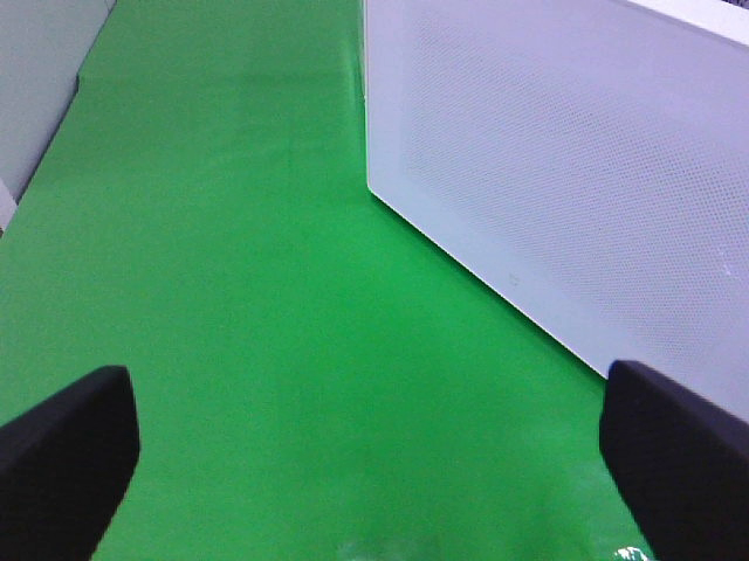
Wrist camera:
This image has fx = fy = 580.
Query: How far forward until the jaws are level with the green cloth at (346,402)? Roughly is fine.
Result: Around 25 cm forward.
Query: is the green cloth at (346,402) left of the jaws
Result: yep
